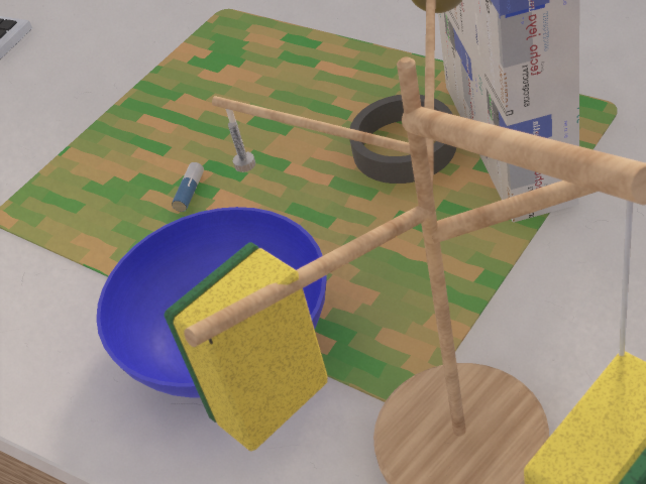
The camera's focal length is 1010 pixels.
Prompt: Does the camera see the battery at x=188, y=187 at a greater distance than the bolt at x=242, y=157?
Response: yes

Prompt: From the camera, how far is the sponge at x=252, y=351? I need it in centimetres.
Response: 45.8

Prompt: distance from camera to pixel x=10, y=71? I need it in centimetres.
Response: 110.3

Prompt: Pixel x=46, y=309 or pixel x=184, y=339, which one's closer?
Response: pixel x=184, y=339

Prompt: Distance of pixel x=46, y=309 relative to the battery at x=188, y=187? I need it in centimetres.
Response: 16.1

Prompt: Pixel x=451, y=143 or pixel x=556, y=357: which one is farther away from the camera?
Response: pixel x=556, y=357

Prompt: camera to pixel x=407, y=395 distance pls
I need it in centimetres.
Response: 69.5

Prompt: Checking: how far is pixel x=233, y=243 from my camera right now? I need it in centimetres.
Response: 80.7

